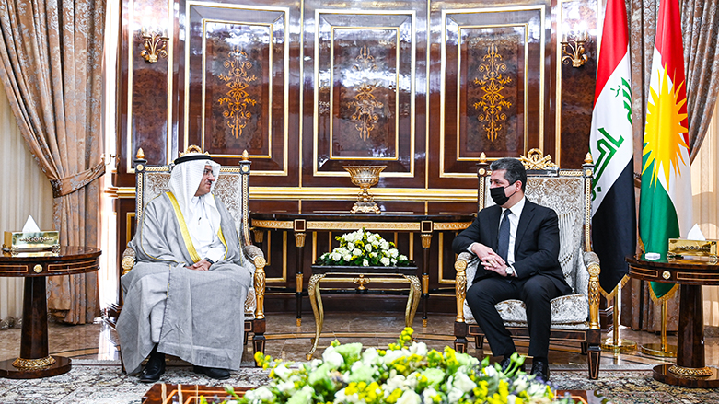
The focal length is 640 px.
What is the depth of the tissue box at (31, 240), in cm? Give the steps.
Edges: (3, 241), (59, 241)
Physical size ≈ 29.6 cm
Size in pixels = 59 − 3 = 56 px
Distance = focal length × physical size ÷ size in pixels = 640 × 29.6 ÷ 56 = 338.3 cm
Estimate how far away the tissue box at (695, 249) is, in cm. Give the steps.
Edges: (668, 247), (716, 249)
Physical size ≈ 25.4 cm
Size in pixels = √((716 − 668)² + (249 − 247)²) = 48 px
Distance = focal length × physical size ÷ size in pixels = 640 × 25.4 ÷ 48 = 338.7 cm
